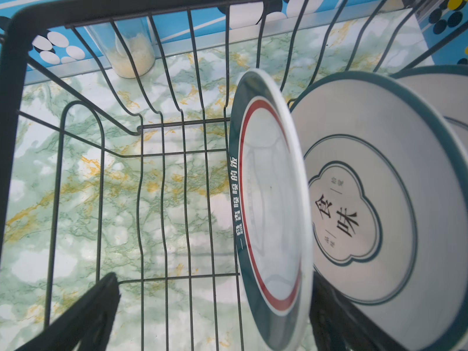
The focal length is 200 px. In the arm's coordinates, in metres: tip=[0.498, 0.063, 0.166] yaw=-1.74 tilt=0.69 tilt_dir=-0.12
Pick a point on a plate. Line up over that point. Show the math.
Plate: pixel (391, 172)
Spot straight below the gripper: (211, 246)
Gap right in the image ≈ 0.102 m
Gap up in the image ≈ 0.054 m
Image right, in the arm's axes = (cos(yaw), sin(yaw)) = (cos(-1.74), sin(-1.74)) = (-0.168, -0.986)
Image up, in the arm's axes = (-sin(yaw), cos(yaw)) = (0.986, -0.168)
Move = gap right × image right + gap up × image up = 0.102 × (-0.168, -0.986) + 0.054 × (0.986, -0.168) = (0.036, -0.110) m
Target = tip + move = (0.498, 0.063) + (0.036, -0.110) = (0.534, -0.047) m
Distance to move = √(0.036² + (-0.110)²) = 0.116 m
Lined up already (within 0.02 m)? 0.116 ≥ 0.02, so no
